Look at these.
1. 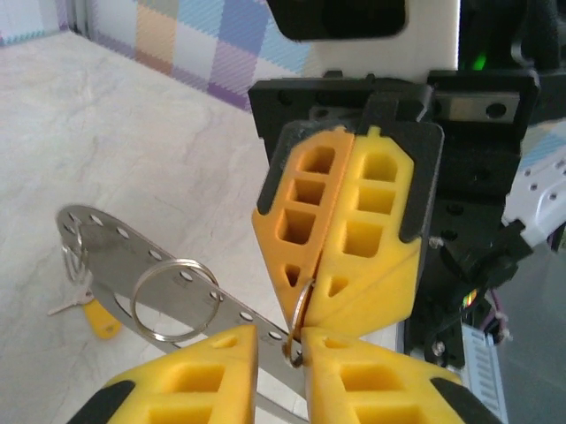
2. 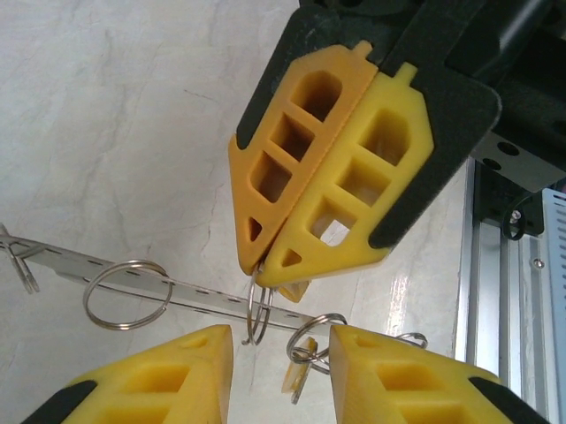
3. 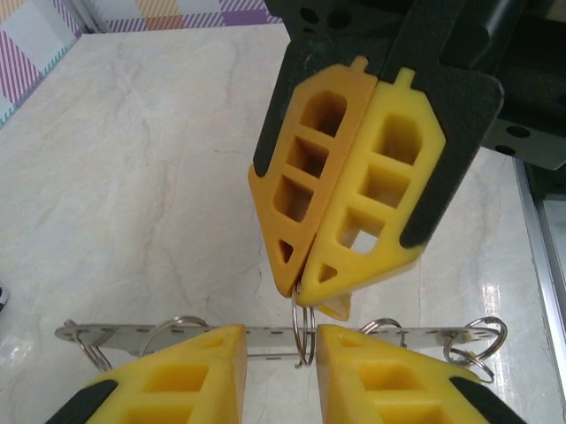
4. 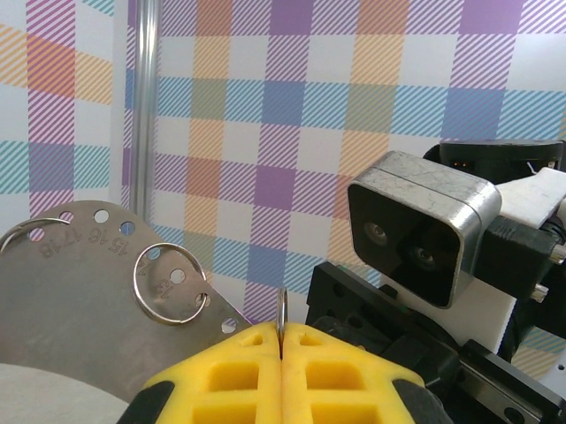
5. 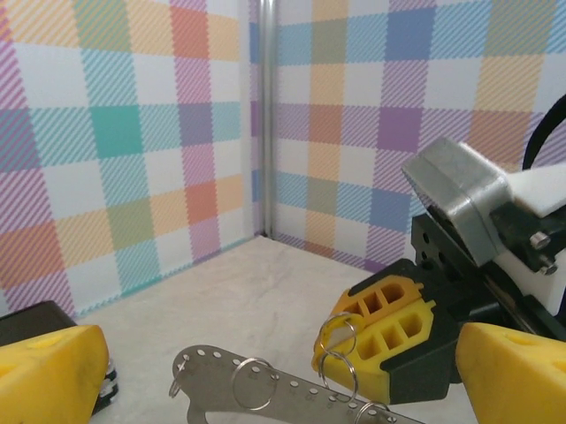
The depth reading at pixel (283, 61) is 0.84 meters.
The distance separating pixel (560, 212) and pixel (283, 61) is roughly 0.82 meters.
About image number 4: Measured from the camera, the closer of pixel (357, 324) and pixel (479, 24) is pixel (357, 324).
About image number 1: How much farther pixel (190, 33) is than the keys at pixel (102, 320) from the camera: 0.38 meters.
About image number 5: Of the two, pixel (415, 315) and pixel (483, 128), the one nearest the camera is pixel (415, 315).
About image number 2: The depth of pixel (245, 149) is 0.09 meters.
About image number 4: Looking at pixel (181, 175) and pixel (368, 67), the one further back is pixel (181, 175).
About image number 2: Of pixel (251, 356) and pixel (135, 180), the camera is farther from pixel (135, 180).
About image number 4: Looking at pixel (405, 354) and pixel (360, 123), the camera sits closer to pixel (405, 354).
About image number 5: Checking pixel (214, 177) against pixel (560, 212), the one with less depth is pixel (560, 212).
